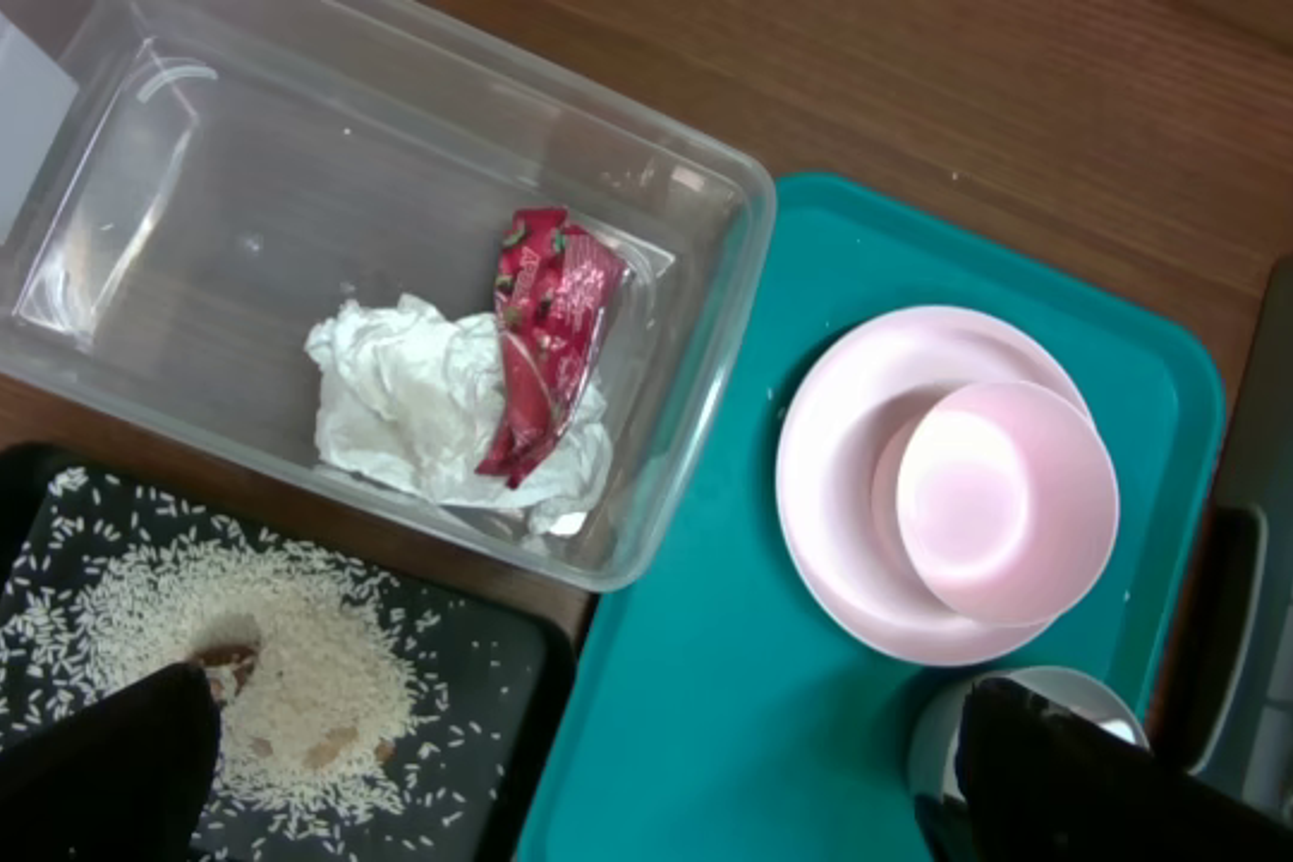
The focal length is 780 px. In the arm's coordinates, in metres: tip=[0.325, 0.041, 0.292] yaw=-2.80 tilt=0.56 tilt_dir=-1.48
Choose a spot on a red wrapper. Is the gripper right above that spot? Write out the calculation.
Red wrapper: pixel (559, 266)
Spot straight below the gripper: (498, 561)
Gap right in the picture ≈ 0.026 m
Gap up in the picture ≈ 0.133 m
Picture right, in the arm's axes = (cos(yaw), sin(yaw)) = (cos(-2.80), sin(-2.80)) = (-0.942, -0.335)
Picture up, in the arm's axes = (-sin(yaw), cos(yaw)) = (0.335, -0.942)
Move = gap right × picture right + gap up × picture up = 0.026 × (-0.942, -0.335) + 0.133 × (0.335, -0.942) = (0.020, -0.134) m
Target = tip + move = (0.325, 0.041) + (0.020, -0.134) = (0.345, -0.093) m
Distance to move = √(0.020² + (-0.134)²) = 0.135 m
Lined up (within 0.02 m)? 0.135 ≥ 0.02, so no
